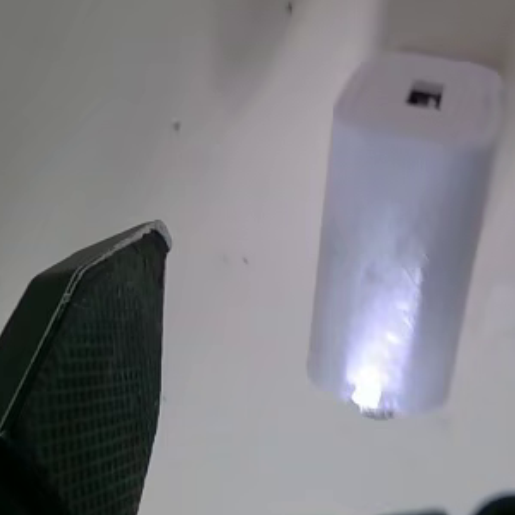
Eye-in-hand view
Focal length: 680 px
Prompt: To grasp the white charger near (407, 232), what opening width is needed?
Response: 2cm.

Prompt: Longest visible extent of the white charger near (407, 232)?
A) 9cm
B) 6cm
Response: B

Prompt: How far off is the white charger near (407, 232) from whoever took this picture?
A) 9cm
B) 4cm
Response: A

